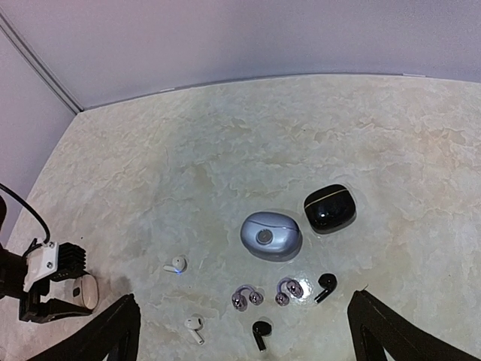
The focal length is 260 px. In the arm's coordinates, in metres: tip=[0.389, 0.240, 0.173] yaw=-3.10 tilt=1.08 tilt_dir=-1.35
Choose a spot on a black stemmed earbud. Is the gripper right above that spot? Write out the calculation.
Black stemmed earbud: at (328, 281)
Spot straight below the gripper: (297, 324)
Gap right in the image ≈ 0.036 m
Gap up in the image ≈ 0.039 m
Image right, in the arm's axes = (cos(yaw), sin(yaw)) = (cos(-3.10), sin(-3.10)) = (-0.999, -0.042)
Image up, in the arm's axes = (-sin(yaw), cos(yaw)) = (0.042, -0.999)
Move = gap right × image right + gap up × image up = 0.036 × (-0.999, -0.042) + 0.039 × (0.042, -0.999) = (-0.034, -0.040) m
Goal = tip + move = (0.389, 0.240) + (-0.034, -0.040) = (0.355, 0.200) m
Distance to move = √((-0.034)² + (-0.040)²) = 0.052 m
Lined up (within 0.02 m)? 0.052 ≥ 0.02, so no
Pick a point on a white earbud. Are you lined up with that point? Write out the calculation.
White earbud: at (179, 263)
Spot straight below the gripper: (297, 324)
Gap right in the image ≈ -0.128 m
Gap up in the image ≈ 0.075 m
Image right, in the arm's axes = (cos(yaw), sin(yaw)) = (cos(-3.10), sin(-3.10)) = (-0.999, -0.042)
Image up, in the arm's axes = (-sin(yaw), cos(yaw)) = (0.042, -0.999)
Move = gap right × image right + gap up × image up = -0.128 × (-0.999, -0.042) + 0.075 × (0.042, -0.999) = (0.131, -0.070) m
Goal = tip + move = (0.389, 0.240) + (0.131, -0.070) = (0.520, 0.170) m
Distance to move = √(0.131² + (-0.070)²) = 0.149 m
Lined up (within 0.02 m)? 0.149 ≥ 0.02, so no
